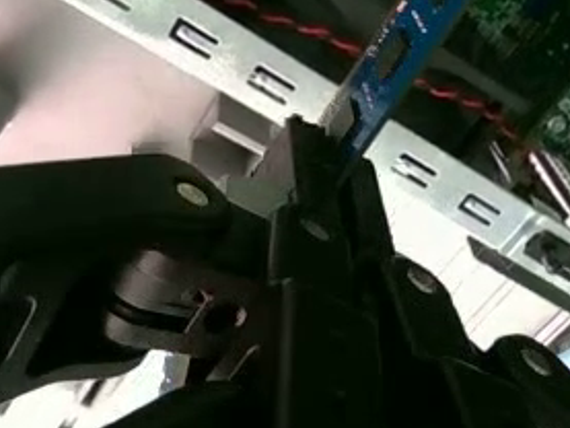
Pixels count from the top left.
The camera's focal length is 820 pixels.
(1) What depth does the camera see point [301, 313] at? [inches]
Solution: approximately 3.8 in
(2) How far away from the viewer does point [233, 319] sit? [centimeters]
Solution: approximately 11.7 cm
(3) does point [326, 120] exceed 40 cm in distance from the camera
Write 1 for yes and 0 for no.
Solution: 0
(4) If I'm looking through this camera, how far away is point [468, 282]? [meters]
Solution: approximately 0.437 m
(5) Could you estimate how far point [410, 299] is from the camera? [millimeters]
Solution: approximately 123 mm
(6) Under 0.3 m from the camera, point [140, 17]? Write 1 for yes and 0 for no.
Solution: 1
